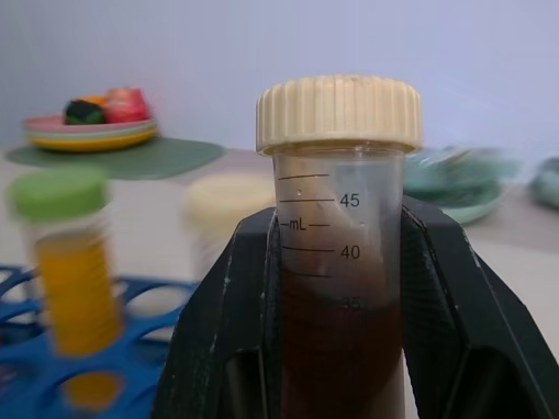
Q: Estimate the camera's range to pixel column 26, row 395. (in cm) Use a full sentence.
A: The camera is separated from pixel column 26, row 395 by 15.7 cm.
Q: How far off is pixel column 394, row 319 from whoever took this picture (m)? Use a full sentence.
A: From the viewpoint of this photo, pixel column 394, row 319 is 0.086 m away.
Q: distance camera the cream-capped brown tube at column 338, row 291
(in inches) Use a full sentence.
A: From where the picture was taken, the cream-capped brown tube at column 338, row 291 is about 3.2 in away.
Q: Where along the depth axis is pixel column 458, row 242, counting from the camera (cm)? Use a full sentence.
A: Seen from the camera, pixel column 458, row 242 lies at a depth of 7.5 cm.
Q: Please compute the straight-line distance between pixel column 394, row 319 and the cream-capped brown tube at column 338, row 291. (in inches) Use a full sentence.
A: The cream-capped brown tube at column 338, row 291 lies at a distance from pixel column 394, row 319 of about 0.6 in.
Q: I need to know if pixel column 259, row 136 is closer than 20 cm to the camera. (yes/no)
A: yes
